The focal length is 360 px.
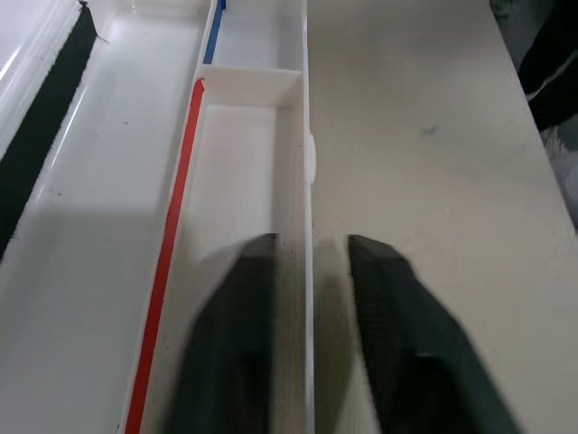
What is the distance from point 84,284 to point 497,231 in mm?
129

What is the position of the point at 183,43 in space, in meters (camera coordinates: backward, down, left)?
(-0.152, -0.075, 0.045)

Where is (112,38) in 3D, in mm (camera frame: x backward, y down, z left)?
(-149, -76, 74)

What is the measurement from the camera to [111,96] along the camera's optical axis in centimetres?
13.5

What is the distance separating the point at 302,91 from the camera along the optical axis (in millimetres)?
139

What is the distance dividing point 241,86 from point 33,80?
6.7 cm

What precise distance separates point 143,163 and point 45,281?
1.86 inches

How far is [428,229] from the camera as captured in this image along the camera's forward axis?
122 millimetres

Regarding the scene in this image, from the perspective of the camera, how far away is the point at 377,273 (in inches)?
3.44

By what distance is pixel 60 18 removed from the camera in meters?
0.11

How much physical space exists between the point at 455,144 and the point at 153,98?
0.12 meters

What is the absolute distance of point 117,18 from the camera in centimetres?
15.2

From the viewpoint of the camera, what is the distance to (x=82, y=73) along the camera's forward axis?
0.14m

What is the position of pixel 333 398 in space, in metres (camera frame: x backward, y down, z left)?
(-0.090, 0.046, -0.011)

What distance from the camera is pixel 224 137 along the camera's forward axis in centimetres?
13.4

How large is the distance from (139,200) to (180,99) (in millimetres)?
46

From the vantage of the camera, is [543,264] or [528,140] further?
[528,140]

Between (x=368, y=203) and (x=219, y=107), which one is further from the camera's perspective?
(x=219, y=107)

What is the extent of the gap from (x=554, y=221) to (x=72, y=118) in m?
0.17

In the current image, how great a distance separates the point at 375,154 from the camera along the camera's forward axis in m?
0.13

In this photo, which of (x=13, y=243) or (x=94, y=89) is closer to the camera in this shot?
(x=13, y=243)
